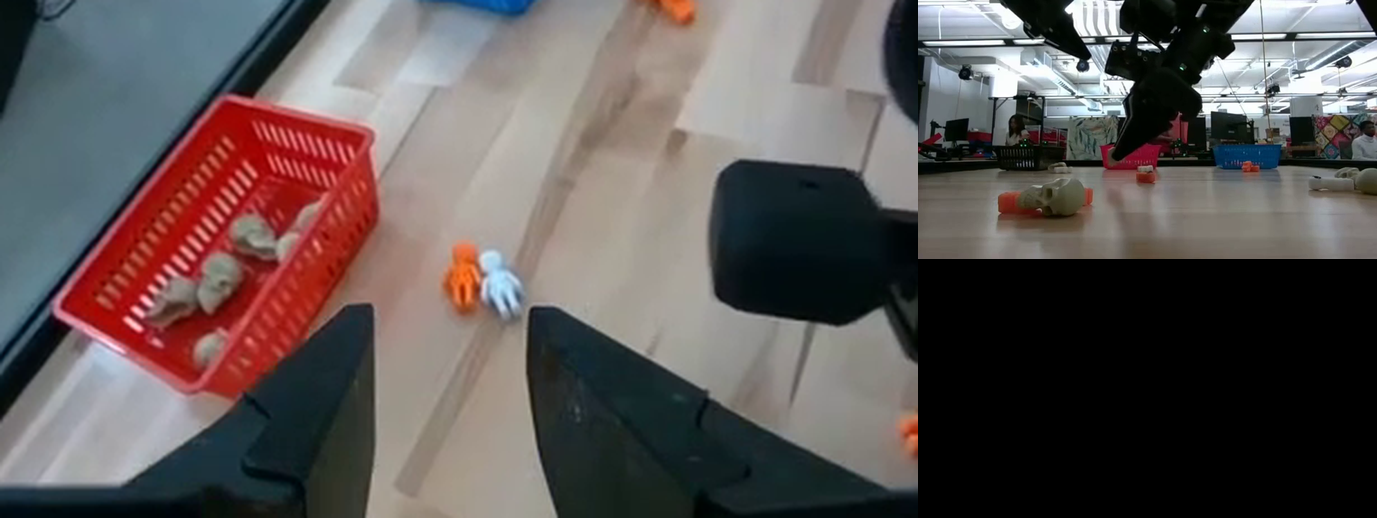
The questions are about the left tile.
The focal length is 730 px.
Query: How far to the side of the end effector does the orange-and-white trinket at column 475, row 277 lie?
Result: Approximately 1.2 inches to the right.
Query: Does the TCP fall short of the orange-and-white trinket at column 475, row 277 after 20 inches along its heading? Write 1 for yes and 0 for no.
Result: 0
